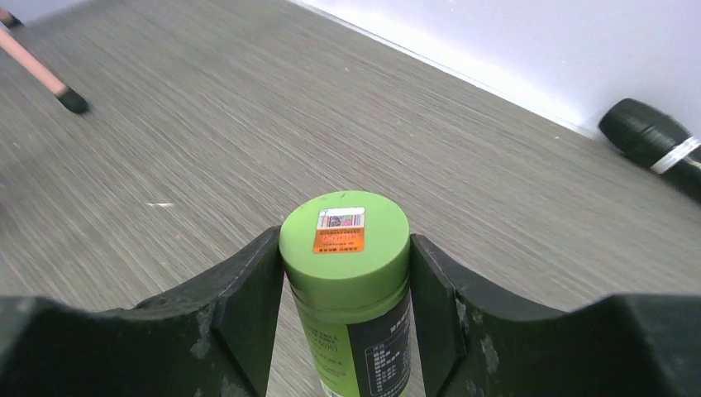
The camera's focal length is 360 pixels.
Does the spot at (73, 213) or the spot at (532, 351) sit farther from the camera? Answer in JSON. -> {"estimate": "spot at (73, 213)"}
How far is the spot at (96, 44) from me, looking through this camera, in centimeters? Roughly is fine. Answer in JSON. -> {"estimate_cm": 47}
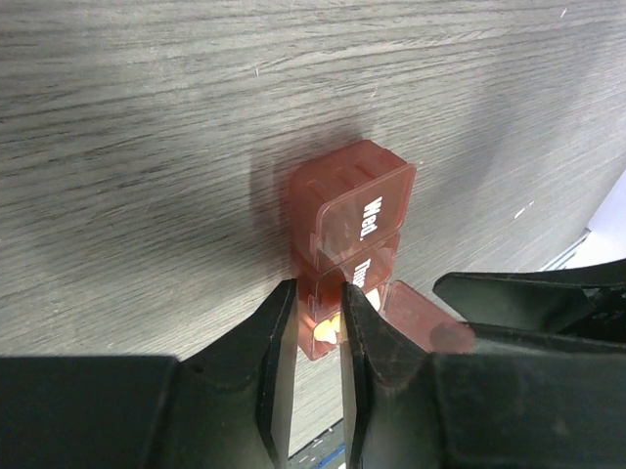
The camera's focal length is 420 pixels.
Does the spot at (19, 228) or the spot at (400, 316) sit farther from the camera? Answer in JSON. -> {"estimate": "spot at (400, 316)"}
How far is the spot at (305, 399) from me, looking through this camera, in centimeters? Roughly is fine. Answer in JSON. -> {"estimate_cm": 25}
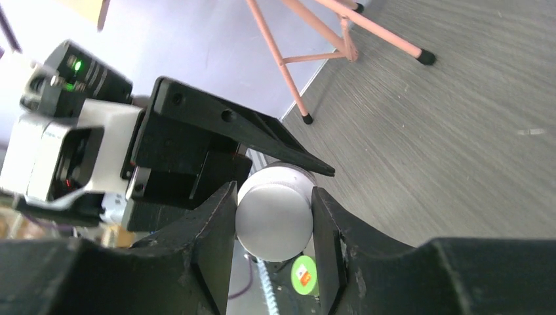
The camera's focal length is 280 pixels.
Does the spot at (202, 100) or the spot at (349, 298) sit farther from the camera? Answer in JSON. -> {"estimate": "spot at (202, 100)"}
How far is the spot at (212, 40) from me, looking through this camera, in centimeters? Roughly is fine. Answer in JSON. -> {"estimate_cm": 65}
